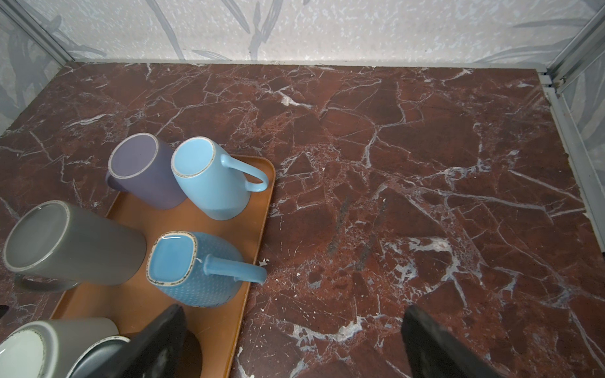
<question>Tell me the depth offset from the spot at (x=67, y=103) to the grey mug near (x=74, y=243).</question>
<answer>approx. -0.278 m</answer>
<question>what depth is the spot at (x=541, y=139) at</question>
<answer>approx. 0.354 m</answer>
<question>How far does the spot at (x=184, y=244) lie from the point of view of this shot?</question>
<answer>approx. 0.214 m</answer>
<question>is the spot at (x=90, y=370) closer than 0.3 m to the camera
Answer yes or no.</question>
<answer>yes</answer>
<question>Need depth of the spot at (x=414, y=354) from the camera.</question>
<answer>approx. 0.087 m</answer>
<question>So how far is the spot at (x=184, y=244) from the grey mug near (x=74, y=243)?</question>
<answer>approx. 0.137 m</answer>
